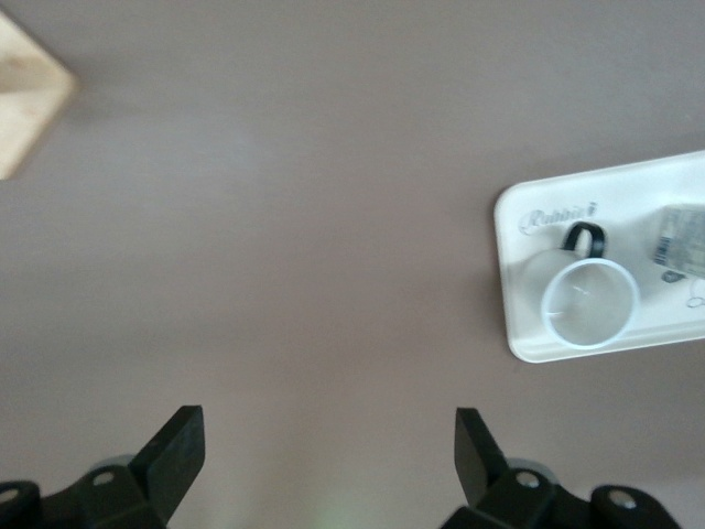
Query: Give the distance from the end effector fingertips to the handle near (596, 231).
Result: 376 mm
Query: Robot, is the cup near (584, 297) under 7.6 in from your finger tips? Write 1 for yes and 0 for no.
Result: 0
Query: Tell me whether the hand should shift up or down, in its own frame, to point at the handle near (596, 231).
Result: up
